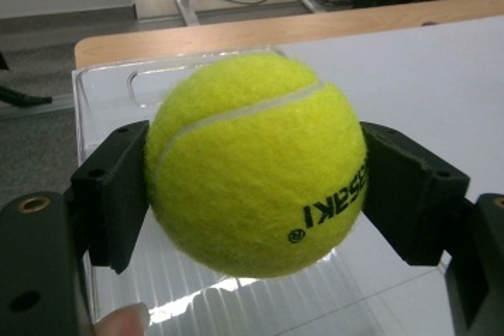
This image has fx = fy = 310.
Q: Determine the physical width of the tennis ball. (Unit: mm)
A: ~66 mm.
